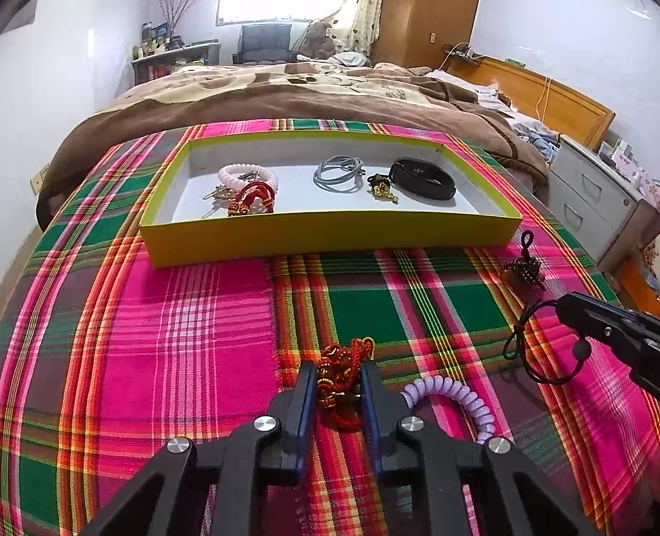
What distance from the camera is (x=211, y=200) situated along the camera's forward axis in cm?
21.7

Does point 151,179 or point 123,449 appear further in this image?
point 151,179

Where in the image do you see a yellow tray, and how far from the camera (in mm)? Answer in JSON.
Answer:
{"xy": [325, 237], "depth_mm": 173}

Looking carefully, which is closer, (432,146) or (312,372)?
(312,372)

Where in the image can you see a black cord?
[525, 332]

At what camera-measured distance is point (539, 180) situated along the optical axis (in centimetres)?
81.5

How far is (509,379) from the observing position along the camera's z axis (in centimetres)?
12.9

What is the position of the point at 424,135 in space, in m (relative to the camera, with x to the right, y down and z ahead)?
(0.150, -0.216, 0.411)

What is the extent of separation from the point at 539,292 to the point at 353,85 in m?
1.084

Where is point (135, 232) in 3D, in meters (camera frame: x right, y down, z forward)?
(-0.151, -0.031, 0.185)

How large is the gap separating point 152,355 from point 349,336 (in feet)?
0.339

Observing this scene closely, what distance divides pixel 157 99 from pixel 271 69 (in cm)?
70.5

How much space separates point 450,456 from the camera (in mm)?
56

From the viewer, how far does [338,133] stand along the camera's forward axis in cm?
27.2

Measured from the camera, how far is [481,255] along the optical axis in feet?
0.670

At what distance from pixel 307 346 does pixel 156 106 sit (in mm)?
833

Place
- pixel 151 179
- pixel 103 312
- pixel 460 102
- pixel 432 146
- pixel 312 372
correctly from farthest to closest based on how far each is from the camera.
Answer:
pixel 460 102 > pixel 432 146 > pixel 151 179 > pixel 103 312 > pixel 312 372

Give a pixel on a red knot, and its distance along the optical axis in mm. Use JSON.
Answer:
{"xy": [344, 365], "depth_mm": 121}

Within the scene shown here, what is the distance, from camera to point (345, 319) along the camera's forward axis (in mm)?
150

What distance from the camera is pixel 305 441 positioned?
71 millimetres

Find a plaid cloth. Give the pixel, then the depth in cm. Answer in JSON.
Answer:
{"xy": [157, 341], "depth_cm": 12.7}
